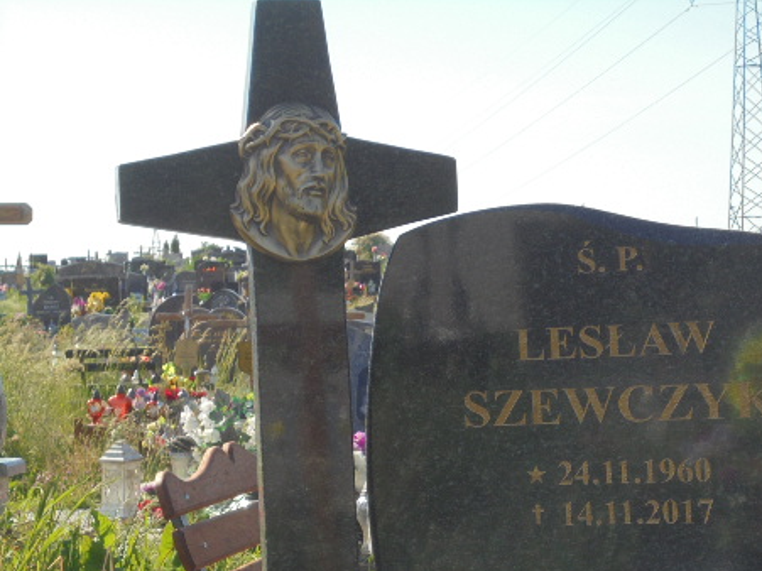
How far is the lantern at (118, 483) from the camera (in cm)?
840.0
